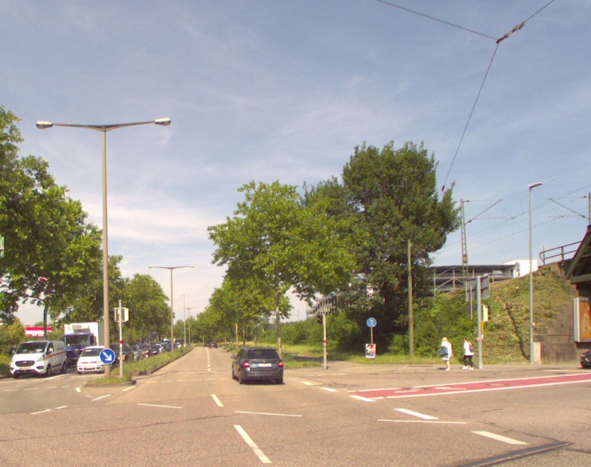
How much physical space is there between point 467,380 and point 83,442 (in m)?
16.9

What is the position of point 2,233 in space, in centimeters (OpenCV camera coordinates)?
(-1330, -31, 2064)

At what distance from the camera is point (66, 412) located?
10.2 metres

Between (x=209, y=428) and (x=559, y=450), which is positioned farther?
(x=209, y=428)

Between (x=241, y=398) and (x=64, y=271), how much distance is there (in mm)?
25274

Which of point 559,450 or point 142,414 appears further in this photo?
point 142,414

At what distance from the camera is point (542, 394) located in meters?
15.1

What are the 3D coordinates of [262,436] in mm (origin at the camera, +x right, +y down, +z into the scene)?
(-496, 3196, 7692)

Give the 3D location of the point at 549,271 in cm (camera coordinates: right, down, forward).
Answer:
(1670, 301, 3969)

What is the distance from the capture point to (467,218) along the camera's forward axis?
52.5 metres

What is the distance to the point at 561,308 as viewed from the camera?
35.8 meters

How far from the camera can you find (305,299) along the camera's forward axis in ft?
114

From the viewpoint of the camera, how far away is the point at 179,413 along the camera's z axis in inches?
401

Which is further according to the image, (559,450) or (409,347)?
(409,347)

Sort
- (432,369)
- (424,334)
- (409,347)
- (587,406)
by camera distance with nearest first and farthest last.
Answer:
(587,406) → (432,369) → (424,334) → (409,347)

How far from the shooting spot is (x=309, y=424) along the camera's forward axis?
29.6ft

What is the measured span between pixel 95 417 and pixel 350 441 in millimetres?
5386

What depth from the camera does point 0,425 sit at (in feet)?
26.9

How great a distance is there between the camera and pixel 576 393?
15.3 m

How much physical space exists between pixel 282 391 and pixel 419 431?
750 centimetres

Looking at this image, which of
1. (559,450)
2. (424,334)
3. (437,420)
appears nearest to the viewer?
(559,450)

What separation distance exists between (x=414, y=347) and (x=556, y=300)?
8.90 metres

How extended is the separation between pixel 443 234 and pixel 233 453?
137ft
